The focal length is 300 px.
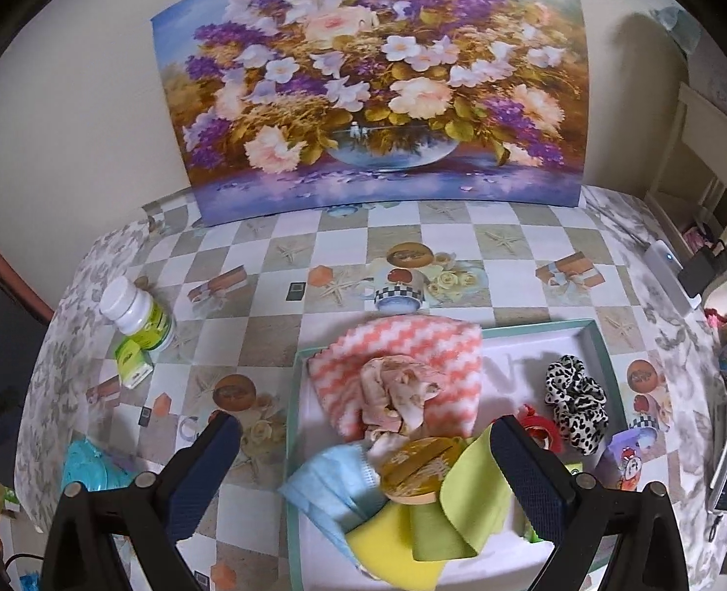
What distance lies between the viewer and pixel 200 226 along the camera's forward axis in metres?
0.46

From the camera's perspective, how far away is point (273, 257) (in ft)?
1.23

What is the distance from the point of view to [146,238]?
48.2 cm

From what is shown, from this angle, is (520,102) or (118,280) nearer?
(118,280)

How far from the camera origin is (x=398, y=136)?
34.5 cm

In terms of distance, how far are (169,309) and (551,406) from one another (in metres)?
0.47

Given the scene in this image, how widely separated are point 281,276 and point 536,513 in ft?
1.11

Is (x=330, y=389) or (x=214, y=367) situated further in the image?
(x=214, y=367)

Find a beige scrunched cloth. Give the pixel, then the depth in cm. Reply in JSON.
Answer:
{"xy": [397, 394], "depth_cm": 19.1}

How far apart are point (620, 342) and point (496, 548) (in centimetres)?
24.9

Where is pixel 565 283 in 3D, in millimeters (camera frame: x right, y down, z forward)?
(232, -20, 293)

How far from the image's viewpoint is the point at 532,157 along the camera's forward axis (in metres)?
0.33

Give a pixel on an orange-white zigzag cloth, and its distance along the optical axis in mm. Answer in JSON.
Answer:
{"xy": [407, 349], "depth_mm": 242}

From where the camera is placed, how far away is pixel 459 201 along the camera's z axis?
15.33 inches

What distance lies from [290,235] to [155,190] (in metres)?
0.39

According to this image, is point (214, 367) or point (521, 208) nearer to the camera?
point (214, 367)

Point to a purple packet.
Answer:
[628,453]

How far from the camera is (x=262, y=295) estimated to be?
0.34m

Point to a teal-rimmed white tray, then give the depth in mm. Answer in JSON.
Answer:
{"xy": [598, 345], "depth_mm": 223}

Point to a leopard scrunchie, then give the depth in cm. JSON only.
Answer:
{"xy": [576, 399], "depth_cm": 19.8}

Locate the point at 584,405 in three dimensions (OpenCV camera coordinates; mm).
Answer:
(184, 85, 188)

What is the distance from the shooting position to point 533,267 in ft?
1.01

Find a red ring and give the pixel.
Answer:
[539,428]
